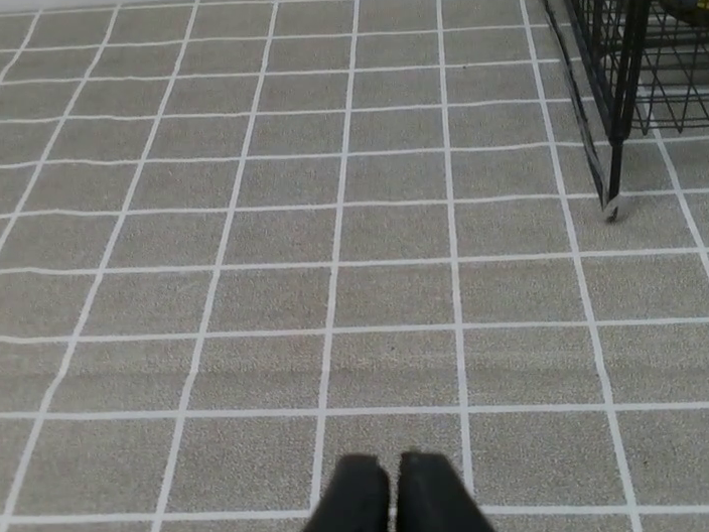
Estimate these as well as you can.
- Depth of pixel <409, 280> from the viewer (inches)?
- Around 14.2 in.
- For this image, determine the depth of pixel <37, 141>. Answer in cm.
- Around 45.7 cm.
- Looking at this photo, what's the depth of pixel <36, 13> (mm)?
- Around 569 mm.
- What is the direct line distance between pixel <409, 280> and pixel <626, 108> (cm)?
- Around 10.6 cm.
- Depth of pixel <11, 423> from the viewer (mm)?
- Around 317 mm.
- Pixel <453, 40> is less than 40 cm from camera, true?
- No.
